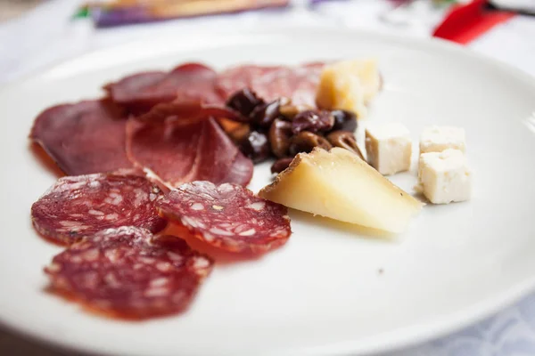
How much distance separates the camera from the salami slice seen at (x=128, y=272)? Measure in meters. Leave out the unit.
0.287
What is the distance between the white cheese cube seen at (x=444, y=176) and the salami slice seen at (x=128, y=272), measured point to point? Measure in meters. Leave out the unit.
0.122
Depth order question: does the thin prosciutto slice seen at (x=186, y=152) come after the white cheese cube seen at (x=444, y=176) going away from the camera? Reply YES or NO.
YES
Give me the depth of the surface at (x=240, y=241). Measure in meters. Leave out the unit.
0.303
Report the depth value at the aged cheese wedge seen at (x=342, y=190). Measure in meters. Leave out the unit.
0.319
